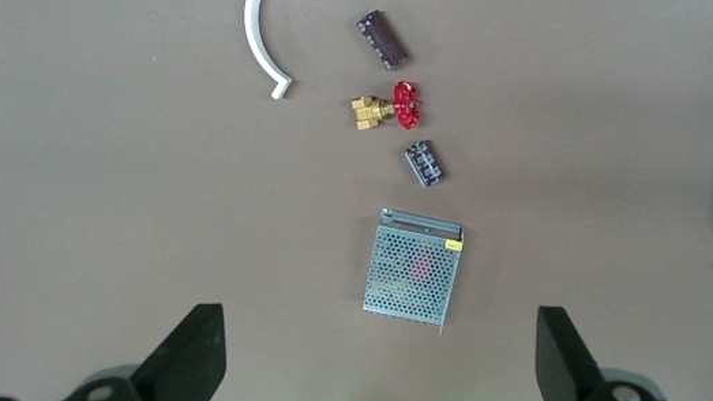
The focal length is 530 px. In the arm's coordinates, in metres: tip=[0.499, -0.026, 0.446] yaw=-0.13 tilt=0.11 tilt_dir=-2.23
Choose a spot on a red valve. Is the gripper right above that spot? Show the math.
Red valve: at (406, 102)
Spot straight below the gripper: (425, 118)
Offset right in the picture ≈ -0.018 m
Offset up in the picture ≈ 0.024 m
Picture right, in the arm's axes = (cos(yaw), sin(yaw)) = (cos(-0.13), sin(-0.13)) = (0.992, -0.130)
Picture up, in the arm's axes = (-sin(yaw), cos(yaw)) = (0.130, 0.992)
Move = offset right × picture right + offset up × picture up = -0.018 × (0.992, -0.130) + 0.024 × (0.130, 0.992) = (-0.015, 0.026) m
New position = tip + move = (0.499, -0.026) + (-0.015, 0.026) = (0.484, 0.000) m
Distance to move = √((-0.015)² + 0.026²) = 0.030 m
Lined up (within 0.02 m)? 0.030 ≥ 0.02, so no
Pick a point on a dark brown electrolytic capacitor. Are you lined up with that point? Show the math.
Dark brown electrolytic capacitor: at (374, 26)
Spot straight below the gripper: (425, 118)
Offset right in the picture ≈ -0.053 m
Offset up in the picture ≈ 0.105 m
Picture right, in the arm's axes = (cos(yaw), sin(yaw)) = (cos(-0.13), sin(-0.13)) = (0.992, -0.130)
Picture up, in the arm's axes = (-sin(yaw), cos(yaw)) = (0.130, 0.992)
Move = offset right × picture right + offset up × picture up = -0.053 × (0.992, -0.130) + 0.105 × (0.130, 0.992) = (-0.039, 0.111) m
New position = tip + move = (0.499, -0.026) + (-0.039, 0.111) = (0.460, 0.085) m
Distance to move = √((-0.039)² + 0.111²) = 0.118 m
Lined up (within 0.02 m)? 0.118 ≥ 0.02, so no
